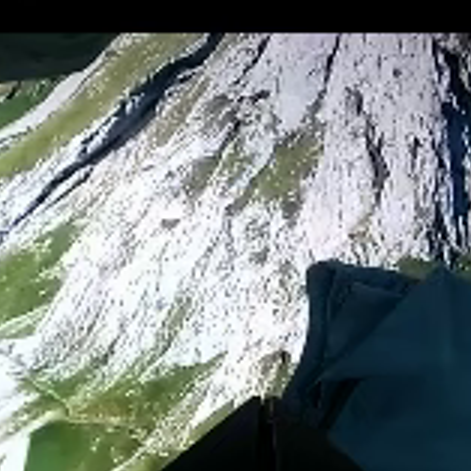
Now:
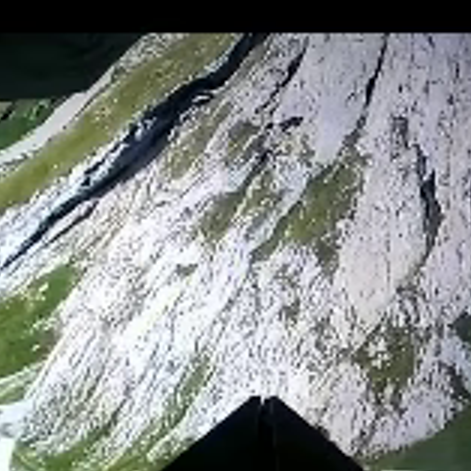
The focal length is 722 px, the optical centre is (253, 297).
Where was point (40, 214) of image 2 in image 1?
[44, 179]
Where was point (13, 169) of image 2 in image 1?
[19, 140]
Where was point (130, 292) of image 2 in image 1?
[122, 243]
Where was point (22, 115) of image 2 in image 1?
[26, 93]
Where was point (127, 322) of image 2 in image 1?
[120, 268]
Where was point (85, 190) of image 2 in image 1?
[82, 157]
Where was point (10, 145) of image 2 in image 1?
[16, 119]
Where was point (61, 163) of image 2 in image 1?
[61, 135]
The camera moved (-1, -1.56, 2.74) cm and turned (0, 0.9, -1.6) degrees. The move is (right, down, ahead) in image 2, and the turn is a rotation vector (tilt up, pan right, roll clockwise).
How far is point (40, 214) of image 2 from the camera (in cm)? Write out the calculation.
Same point in image 1: (44, 179)
Lens distortion: small
Without the rotation = (44, 179) rotated by (0, -0.9, 1.6) degrees = (35, 172)
Parallax in y = 172 - 214 = -42 px
Pixels from centre = 172 - 297 = -125 px
Depth = (focal length * move down - pixels from centre * move ahead) / parallax = (722 * (-1.56) - (-125) * 2.74) / (-42) = (-1126.32 - (-342.5)) / (-42) = -783.82 / (-42) = 18.7 cm
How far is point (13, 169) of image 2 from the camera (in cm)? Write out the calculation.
Same point in image 1: (19, 140)
Lens distortion: small
Without the rotation = (19, 140) rotated by (0, -0.9, 1.6) degrees = (11, 133)
Parallax in y = 133 - 169 = -36 px
Pixels from centre = 133 - 297 = -164 px
Depth = (focal length * move down - pixels from centre * move ahead) / parallax = (722 * (-1.56) - (-164) * 2.74) / (-36) = (-1126.32 - (-449.36)) / (-36) = -676.96 / (-36) = 18.8 cm
